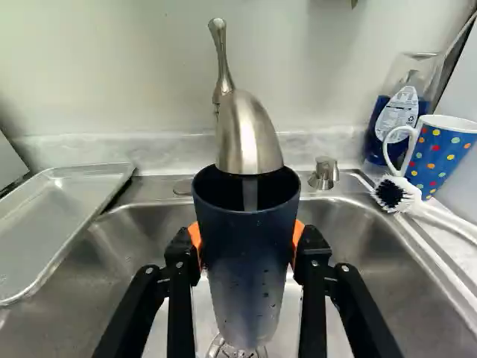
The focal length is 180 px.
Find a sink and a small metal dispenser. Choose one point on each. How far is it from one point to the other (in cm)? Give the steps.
Sink: pixel (357, 238), depth ≈ 35.0 cm
Small metal dispenser: pixel (324, 171), depth ≈ 36.0 cm
Difference across the image ≈ 14.5 cm
Depth difference = 36.0 - 35.0 = 1.0 cm
Straight-line distance = √(difference across the image² + depth difference²) = √(14.5² + 1.0²) = 14.5 cm
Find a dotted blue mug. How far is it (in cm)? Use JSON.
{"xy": [443, 156], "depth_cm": 28.2}
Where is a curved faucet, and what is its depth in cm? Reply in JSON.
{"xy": [247, 134], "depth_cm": 12.5}
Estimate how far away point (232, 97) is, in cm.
14.7
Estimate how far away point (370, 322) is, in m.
0.087
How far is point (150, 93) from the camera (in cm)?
37.8
